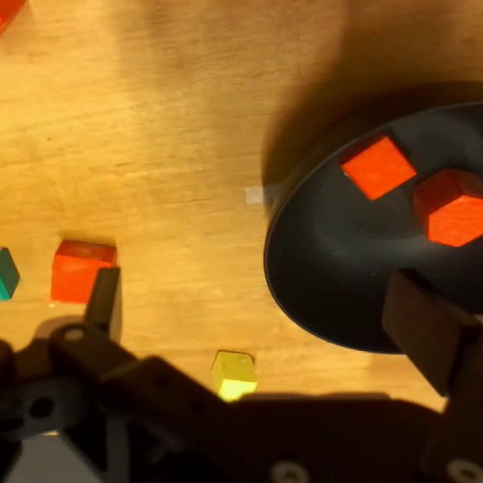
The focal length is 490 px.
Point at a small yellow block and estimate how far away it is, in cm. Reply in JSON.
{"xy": [235, 380], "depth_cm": 40.8}
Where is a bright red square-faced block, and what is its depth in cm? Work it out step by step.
Location: (83, 257)
Opposite edges: (80, 302), (86, 243)
Span in pixels = sqrt((86 - 80)**2 + (302 - 243)**2) = 59 px
True span ~ 4.2 cm
Distance = focal length * true span / span in pixels = 490 * 4.2 / 59 = 34.9 cm
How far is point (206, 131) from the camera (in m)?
0.289
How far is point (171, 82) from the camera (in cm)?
27.1
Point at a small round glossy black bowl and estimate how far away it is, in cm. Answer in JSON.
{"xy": [482, 128], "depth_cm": 26.6}
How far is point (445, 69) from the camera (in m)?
0.255
